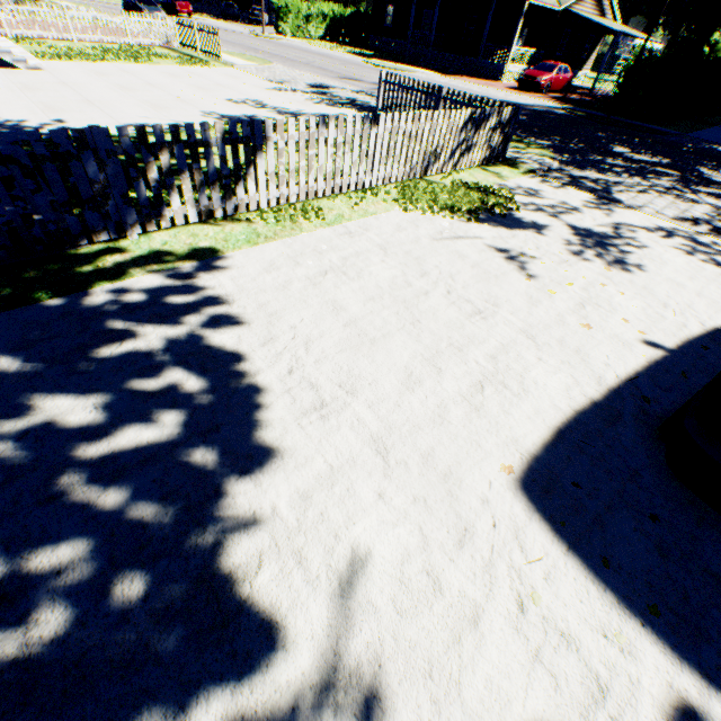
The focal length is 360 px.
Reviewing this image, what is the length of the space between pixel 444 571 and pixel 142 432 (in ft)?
7.99

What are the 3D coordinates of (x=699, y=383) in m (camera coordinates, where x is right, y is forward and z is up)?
(3.77, 4.02, -0.26)

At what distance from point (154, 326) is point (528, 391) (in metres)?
3.86

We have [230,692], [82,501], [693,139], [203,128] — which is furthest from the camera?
[693,139]

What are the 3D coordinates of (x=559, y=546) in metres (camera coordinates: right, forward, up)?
(1.40, 2.54, -1.31)

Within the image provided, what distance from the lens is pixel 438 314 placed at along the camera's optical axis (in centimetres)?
441

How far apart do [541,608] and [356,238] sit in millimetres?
5012

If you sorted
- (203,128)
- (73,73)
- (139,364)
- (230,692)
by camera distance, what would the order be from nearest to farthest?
(230,692) < (139,364) < (203,128) < (73,73)

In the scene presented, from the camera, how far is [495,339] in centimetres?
418

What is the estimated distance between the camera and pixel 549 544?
2539 mm

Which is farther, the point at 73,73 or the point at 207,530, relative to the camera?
the point at 73,73

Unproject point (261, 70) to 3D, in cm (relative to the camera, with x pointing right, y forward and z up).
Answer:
(-478, 1748, 1407)

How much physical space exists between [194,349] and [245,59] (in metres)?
23.1

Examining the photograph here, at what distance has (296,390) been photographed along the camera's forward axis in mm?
3295

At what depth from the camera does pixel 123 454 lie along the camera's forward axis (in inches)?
105

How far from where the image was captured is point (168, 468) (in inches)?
104

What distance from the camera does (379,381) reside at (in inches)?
138

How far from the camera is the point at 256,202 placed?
5.77 metres

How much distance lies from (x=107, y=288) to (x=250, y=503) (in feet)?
10.3

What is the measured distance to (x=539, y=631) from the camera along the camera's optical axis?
216 cm

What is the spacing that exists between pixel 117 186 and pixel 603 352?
6182mm

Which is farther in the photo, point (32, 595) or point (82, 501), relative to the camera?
point (82, 501)

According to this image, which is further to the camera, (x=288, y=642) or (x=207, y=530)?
(x=207, y=530)
